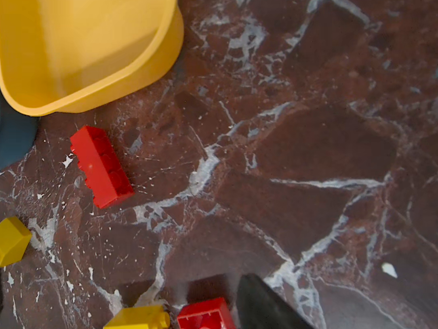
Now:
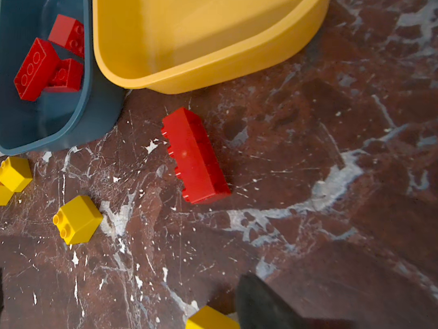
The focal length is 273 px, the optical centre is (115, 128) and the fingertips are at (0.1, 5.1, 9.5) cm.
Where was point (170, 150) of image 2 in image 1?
[79, 164]
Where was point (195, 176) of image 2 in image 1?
[101, 184]
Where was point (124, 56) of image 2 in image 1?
[29, 85]
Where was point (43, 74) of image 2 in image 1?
out of view
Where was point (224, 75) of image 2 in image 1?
[118, 93]
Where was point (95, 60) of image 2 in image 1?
[0, 91]
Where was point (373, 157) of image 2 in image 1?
[224, 148]
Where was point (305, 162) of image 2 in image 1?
[183, 158]
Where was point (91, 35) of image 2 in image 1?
out of view
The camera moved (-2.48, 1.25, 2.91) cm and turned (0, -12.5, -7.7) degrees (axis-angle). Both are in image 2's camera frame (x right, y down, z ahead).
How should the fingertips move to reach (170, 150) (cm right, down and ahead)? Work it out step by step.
Match in image 1: (79, 164)
Lens distortion: small
Without the rotation = (79, 164) rotated by (0, 12.5, 7.7) degrees = (134, 163)
Shift in x = 134 - 170 = -36 px
Pixels from centre = 134 - 115 = 19 px
Depth = (focal length * move right - pixels from centre * move ahead) / shift = (273 * (-2.48) - 19 * 2.91) / (-36) = (-677.04 - 55.29) / (-36) = -732.33 / (-36) = 20.3 cm
Right of the camera = (x - centre x) * depth / focal length = (170 - 115) * 20.3 / 273 = 4.1 cm
Down from the camera = (y - centre y) * depth / focal length = (150 - 128) * 20.3 / 273 = 1.6 cm
Offset = (right, down, depth) - fingertips = (4.1, 1.6, 20.3) - (0.1, 5.1, 9.5) = (4.0, -3.5, 10.8) cm
Between the fingers? no
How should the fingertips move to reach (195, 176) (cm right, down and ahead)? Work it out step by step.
Match in image 1: (101, 184)
Lens distortion: small
Without the rotation = (101, 184) rotated by (0, 12.5, 7.7) degrees = (153, 186)
Shift in x = 153 - 195 = -42 px
Pixels from centre = 153 - 115 = 38 px
Depth = (focal length * move right - pixels from centre * move ahead) / shift = (273 * (-2.48) - 38 * 2.91) / (-42) = (-677.04 - 110.58) / (-42) = -787.62 / (-42) = 18.8 cm
Right of the camera ~ 5.5 cm
Down from the camera ~ 3.1 cm
Offset = (right, down, depth) - fingertips = (5.5, 3.1, 18.8) - (0.1, 5.1, 9.5) = (5.4, -2.0, 9.3) cm
Between the fingers? no
